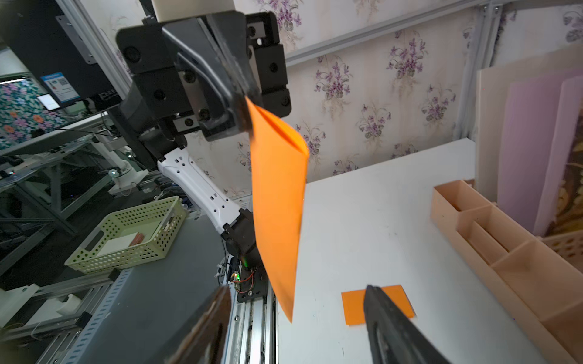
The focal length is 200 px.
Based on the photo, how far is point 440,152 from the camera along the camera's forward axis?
2.292 ft

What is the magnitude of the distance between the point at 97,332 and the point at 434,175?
99.0 centimetres

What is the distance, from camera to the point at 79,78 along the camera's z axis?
24.17 inches

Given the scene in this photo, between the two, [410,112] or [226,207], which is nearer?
[226,207]

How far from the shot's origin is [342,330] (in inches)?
14.85

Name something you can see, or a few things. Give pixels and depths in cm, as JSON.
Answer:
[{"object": "blue sticker", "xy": [58, 86], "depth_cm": 58.6}]

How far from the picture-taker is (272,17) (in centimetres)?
14.2

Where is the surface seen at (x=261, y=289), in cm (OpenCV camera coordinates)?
(-7.3, 23.2, 46.9)

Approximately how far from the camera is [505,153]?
346 millimetres

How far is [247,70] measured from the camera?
8.8 centimetres

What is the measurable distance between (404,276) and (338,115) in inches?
19.25

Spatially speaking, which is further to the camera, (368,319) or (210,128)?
(210,128)

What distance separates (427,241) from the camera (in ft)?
1.534

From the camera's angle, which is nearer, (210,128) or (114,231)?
(210,128)

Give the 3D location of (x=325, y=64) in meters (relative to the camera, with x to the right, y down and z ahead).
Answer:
(0.096, -0.329, 0.620)

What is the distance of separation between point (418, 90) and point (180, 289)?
914mm

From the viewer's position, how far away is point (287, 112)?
0.540 feet

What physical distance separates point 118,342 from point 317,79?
0.818 m
